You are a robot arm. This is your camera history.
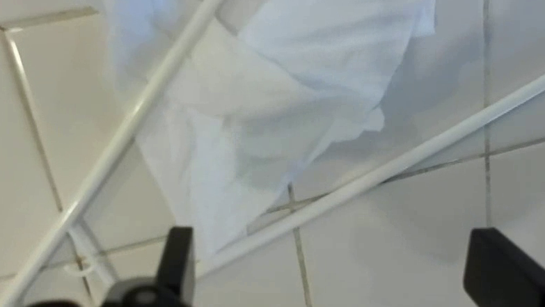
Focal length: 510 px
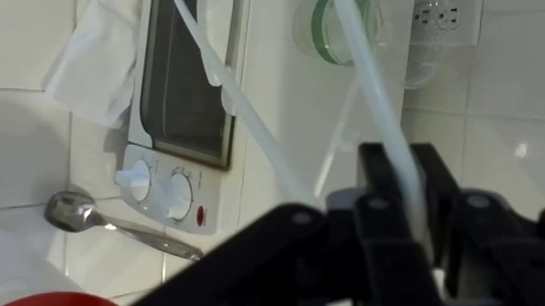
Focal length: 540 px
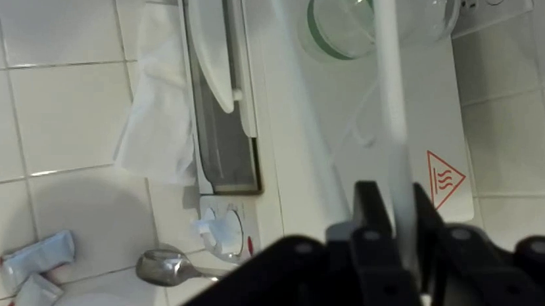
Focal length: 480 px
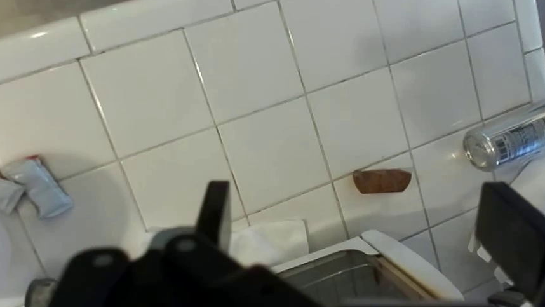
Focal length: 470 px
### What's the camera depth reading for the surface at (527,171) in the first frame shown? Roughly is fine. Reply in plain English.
I'd say 12 in.

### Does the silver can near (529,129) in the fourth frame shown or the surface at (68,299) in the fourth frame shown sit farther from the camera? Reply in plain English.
That's the silver can near (529,129) in the fourth frame shown.

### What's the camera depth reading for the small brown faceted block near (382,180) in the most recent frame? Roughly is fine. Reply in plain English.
Depth: 22 in.

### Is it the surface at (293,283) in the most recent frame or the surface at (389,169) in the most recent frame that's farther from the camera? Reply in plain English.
My answer is the surface at (389,169) in the most recent frame.

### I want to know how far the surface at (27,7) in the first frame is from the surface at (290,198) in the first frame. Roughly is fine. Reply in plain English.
That's roughly 6 in.

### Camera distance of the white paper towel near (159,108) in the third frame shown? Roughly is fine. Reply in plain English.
Depth: 21 in.

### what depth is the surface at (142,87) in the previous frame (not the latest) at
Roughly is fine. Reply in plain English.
It's roughly 21 in from the lens.

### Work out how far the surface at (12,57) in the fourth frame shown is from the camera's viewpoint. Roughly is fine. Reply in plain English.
Approximately 18 in.

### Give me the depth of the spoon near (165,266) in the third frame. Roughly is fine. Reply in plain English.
Its depth is about 20 in.

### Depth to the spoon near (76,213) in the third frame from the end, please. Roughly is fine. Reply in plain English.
I'd say 22 in.

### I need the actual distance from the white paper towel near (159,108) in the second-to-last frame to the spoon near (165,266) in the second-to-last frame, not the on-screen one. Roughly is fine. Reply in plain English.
I'd say 7 in.

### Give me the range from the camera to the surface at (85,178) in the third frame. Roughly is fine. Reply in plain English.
20 in.

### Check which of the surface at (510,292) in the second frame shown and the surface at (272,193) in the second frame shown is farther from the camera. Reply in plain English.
The surface at (272,193) in the second frame shown lies farther out.

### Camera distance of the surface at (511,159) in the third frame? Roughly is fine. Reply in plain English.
Roughly 20 in from the viewpoint.

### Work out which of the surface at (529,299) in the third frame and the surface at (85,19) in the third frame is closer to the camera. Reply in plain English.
The surface at (529,299) in the third frame is in front.

